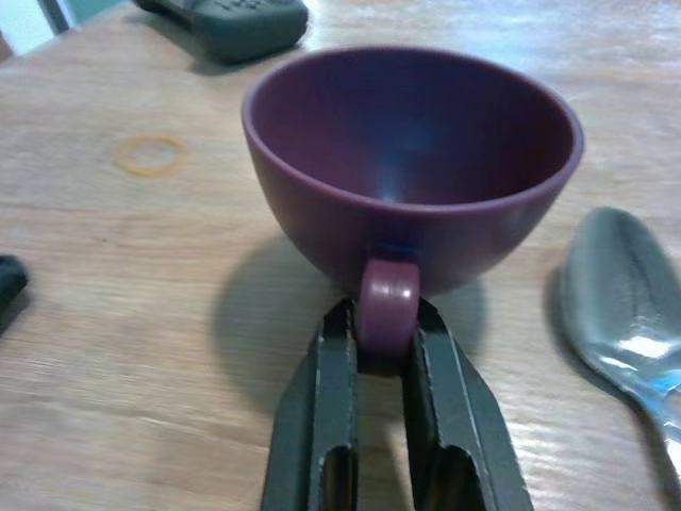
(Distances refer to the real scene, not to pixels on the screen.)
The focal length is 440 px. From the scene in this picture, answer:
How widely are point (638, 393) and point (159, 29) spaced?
18.19 inches

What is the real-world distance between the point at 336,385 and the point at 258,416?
2.56 inches

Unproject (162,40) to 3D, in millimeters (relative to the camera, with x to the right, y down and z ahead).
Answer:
(-162, -191, 388)

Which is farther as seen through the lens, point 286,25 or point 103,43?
point 103,43

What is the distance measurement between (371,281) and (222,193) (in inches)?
5.85

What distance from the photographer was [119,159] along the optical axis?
24.5cm

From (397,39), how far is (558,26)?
0.444 feet

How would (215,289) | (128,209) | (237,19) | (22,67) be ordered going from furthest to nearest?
(22,67) > (237,19) > (128,209) > (215,289)

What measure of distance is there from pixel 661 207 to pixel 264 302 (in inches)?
6.89

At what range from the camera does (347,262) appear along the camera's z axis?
104 mm

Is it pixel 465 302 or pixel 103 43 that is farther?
pixel 103 43

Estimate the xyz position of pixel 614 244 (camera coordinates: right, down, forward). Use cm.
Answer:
(9.8, -0.3, 15.4)

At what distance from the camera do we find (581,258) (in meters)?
0.161

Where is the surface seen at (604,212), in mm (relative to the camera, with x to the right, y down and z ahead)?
(105, -16, 170)

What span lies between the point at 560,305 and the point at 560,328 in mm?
11

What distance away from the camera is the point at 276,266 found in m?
0.175

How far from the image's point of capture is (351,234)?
9.5 centimetres

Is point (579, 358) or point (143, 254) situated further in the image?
point (143, 254)

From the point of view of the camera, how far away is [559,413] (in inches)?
4.92

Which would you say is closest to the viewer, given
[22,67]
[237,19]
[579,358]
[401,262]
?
[401,262]

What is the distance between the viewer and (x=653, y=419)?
122 mm

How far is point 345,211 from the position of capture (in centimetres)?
9.0

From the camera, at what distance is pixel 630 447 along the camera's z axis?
117 mm
